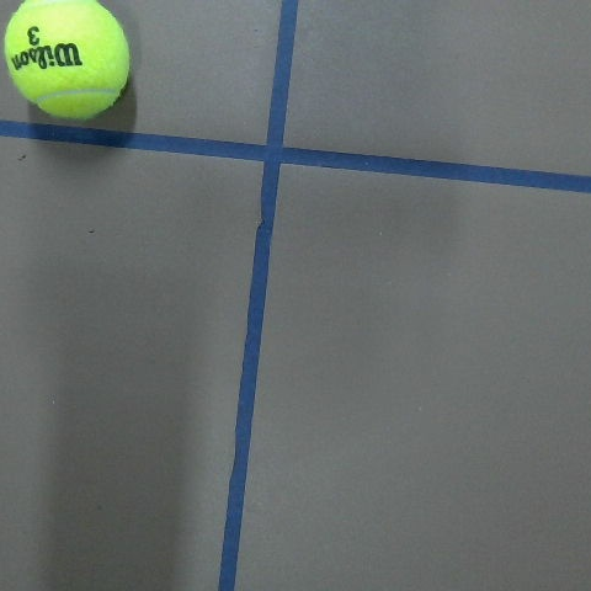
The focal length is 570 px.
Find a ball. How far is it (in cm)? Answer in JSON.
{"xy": [65, 46], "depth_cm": 29.8}
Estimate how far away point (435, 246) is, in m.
0.35
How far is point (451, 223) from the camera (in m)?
0.35
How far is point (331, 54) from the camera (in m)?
0.35
